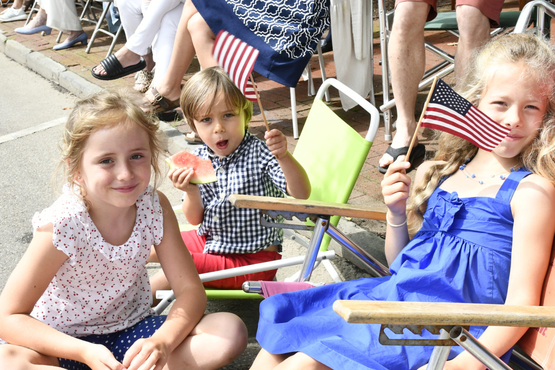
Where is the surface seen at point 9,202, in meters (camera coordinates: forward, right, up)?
(4.45, -1.57, -0.10)

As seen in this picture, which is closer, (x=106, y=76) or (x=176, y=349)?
(x=176, y=349)

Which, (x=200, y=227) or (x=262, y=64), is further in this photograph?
(x=262, y=64)

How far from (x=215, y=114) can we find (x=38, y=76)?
17.4 ft

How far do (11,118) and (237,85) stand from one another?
3807 millimetres

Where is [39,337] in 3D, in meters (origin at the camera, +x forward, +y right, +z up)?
(2.39, -0.75, -0.48)

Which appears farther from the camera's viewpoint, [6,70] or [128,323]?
[6,70]

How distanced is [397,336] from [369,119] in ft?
11.1

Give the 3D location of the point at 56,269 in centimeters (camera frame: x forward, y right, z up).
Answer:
(246, -71, -27)

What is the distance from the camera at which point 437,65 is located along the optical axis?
534 cm

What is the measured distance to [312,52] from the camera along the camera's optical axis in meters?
5.14

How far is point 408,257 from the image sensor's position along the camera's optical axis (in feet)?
8.45

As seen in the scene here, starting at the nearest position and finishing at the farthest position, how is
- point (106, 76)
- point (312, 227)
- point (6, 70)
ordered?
point (312, 227) < point (106, 76) < point (6, 70)

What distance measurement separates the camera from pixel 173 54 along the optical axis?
528cm

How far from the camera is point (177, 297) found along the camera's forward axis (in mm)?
2610

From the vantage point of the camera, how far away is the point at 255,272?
307 centimetres

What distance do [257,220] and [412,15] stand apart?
1610 millimetres

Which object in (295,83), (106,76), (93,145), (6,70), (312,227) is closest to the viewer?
(93,145)

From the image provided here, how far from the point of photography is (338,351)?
2154mm

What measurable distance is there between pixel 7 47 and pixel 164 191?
5.38 metres

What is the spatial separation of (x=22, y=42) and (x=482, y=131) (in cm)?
771

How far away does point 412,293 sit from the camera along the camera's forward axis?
2437 millimetres

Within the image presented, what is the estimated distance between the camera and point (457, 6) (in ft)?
13.4
